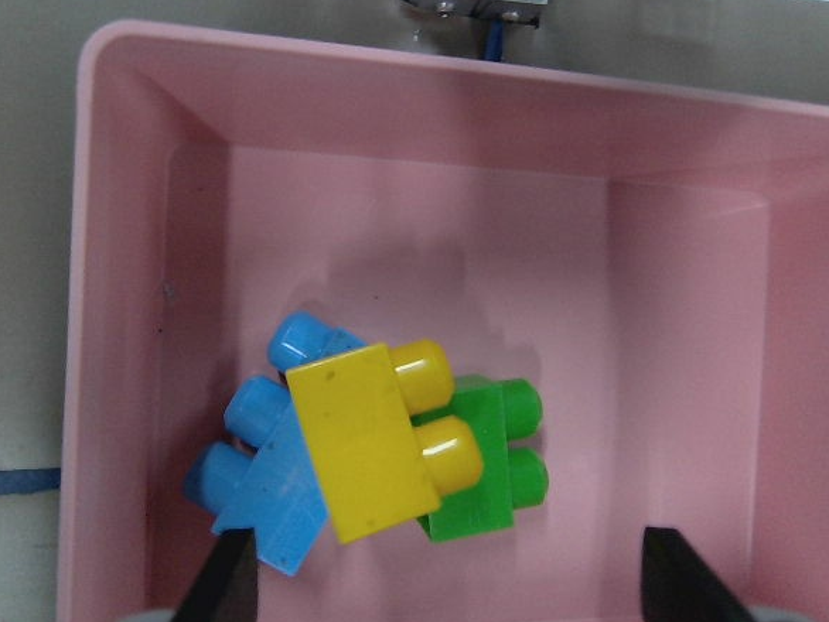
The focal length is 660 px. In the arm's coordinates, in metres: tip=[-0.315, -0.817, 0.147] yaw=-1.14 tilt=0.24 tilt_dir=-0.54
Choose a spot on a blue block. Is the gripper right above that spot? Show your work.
Blue block: at (266, 491)
Spot straight below the gripper: (397, 466)
Gap right in the picture ≈ -0.047 m
Gap up in the picture ≈ -0.015 m
Picture right, in the arm's axes = (cos(yaw), sin(yaw)) = (cos(-1.14), sin(-1.14)) = (0.418, -0.909)
Picture up, in the arm's axes = (-sin(yaw), cos(yaw)) = (0.909, 0.418)
Move = gap right * picture right + gap up * picture up = -0.047 * (0.418, -0.909) + (-0.015) * (0.909, 0.418) = (-0.033, 0.036) m
New position = tip + move = (-0.315, -0.817) + (-0.033, 0.036) = (-0.348, -0.781) m
Length of the move = sqrt((-0.033)^2 + 0.036^2) = 0.049 m
Lined up (within 0.02 m)? 0.049 >= 0.02, so no
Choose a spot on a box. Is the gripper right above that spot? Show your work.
Box: at (628, 245)
Spot straight below the gripper: (397, 466)
Gap right in the picture ≈ 0.131 m
Gap up in the picture ≈ 0.087 m
Picture right, in the arm's axes = (cos(yaw), sin(yaw)) = (cos(-1.14), sin(-1.14)) = (0.418, -0.909)
Picture up, in the arm's axes = (-sin(yaw), cos(yaw)) = (0.909, 0.418)
Move = gap right * picture right + gap up * picture up = 0.131 * (0.418, -0.909) + 0.087 * (0.909, 0.418) = (0.134, -0.083) m
New position = tip + move = (-0.315, -0.817) + (0.134, -0.083) = (-0.181, -0.900) m
Length of the move = sqrt(0.134^2 + (-0.083)^2) = 0.158 m
Lined up (within 0.02 m)? 0.158 >= 0.02, so no
